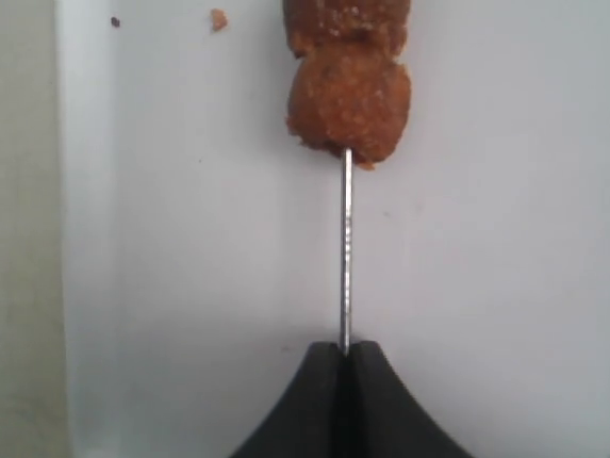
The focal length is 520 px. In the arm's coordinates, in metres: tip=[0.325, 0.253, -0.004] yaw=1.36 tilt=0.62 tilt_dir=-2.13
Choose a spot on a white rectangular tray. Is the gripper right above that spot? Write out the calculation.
White rectangular tray: at (516, 266)
Where the gripper would land: (365, 368)
Offset right in the picture ≈ 0.034 m
Offset up in the picture ≈ 0.030 m
Picture right, in the arm's axes = (cos(yaw), sin(yaw)) = (cos(1.36), sin(1.36)) = (0.209, 0.978)
Picture up, in the arm's axes = (-sin(yaw), cos(yaw)) = (-0.978, 0.209)
Move = offset right · picture right + offset up · picture up = 0.034 · (0.209, 0.978) + 0.030 · (-0.978, 0.209) = (-0.022, 0.040) m
Target = tip + move = (0.325, 0.253) + (-0.022, 0.040) = (0.303, 0.293) m
Distance to move = √((-0.022)² + 0.040²) = 0.046 m
Lined up (within 0.02 m)? 0.046 ≥ 0.02, so no
